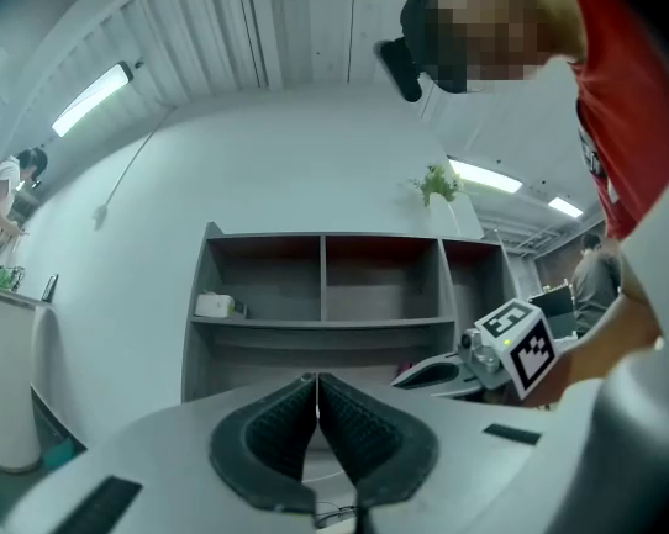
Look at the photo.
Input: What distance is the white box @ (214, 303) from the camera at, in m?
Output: 0.366m
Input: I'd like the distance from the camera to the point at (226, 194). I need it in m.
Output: 0.657m
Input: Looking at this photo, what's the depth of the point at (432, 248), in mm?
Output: 493mm
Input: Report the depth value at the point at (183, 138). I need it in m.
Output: 0.862m
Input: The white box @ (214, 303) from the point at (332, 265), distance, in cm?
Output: 34.0cm
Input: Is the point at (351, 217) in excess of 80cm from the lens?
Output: No
